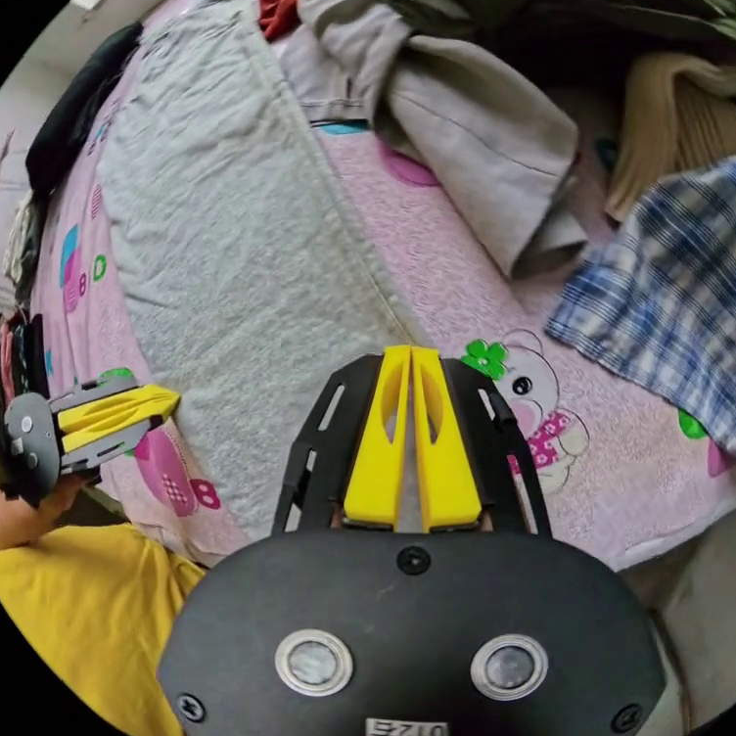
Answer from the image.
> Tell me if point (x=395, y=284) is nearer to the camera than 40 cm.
Yes
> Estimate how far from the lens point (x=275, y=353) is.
23.0 cm
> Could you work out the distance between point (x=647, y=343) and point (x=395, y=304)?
21.9 cm
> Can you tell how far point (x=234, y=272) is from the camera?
23.0 cm
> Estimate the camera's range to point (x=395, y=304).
19.5 cm
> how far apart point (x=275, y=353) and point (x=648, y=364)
32.4 cm
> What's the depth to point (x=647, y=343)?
15.2 cm
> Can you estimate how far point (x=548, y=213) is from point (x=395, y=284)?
12.4 cm
